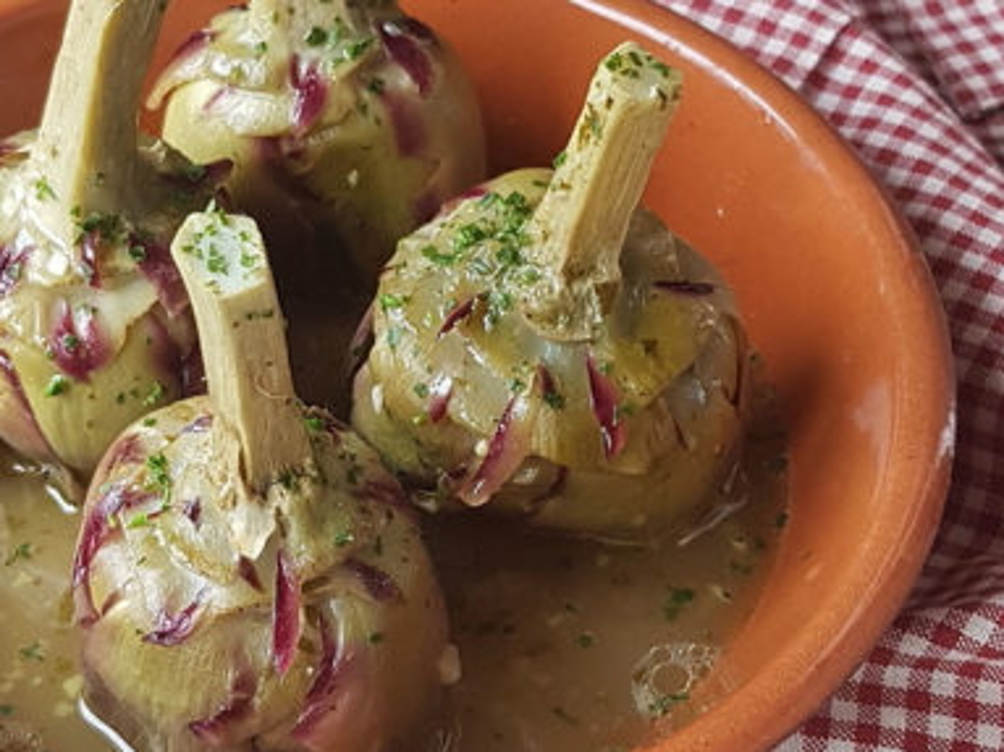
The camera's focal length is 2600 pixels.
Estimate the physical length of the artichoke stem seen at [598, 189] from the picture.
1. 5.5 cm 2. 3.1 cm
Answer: 1
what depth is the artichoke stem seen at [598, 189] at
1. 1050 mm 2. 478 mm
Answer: 2
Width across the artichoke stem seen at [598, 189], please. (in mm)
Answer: 16 mm
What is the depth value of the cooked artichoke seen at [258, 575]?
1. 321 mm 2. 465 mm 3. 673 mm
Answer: 2
